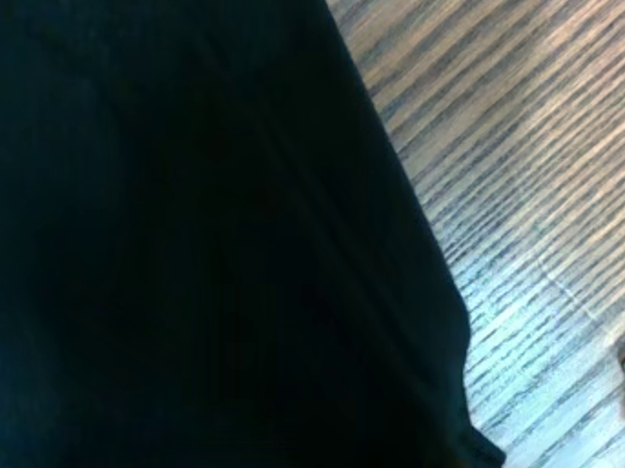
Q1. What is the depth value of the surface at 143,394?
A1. The surface at 143,394 appears at a camera distance of 12.7cm.

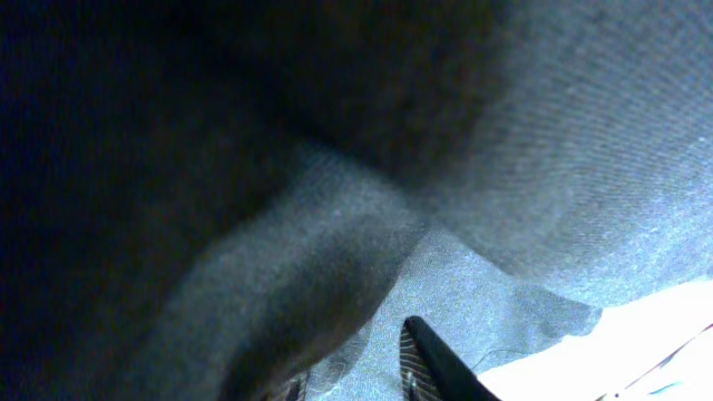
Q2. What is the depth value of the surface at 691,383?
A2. The surface at 691,383 appears at a camera distance of 45.3cm.

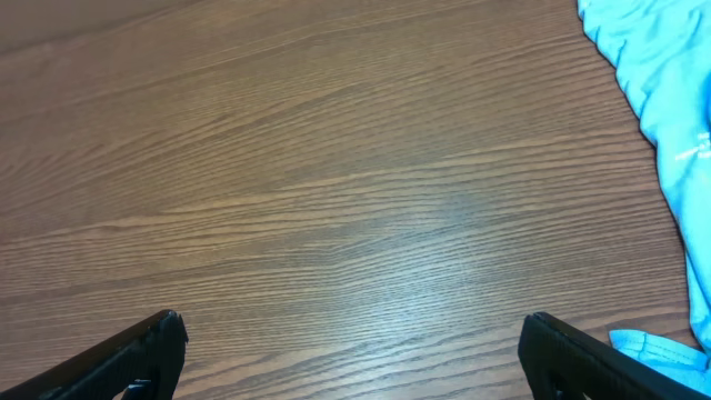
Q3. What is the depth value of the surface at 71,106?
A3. The surface at 71,106 appears at a camera distance of 52.8cm.

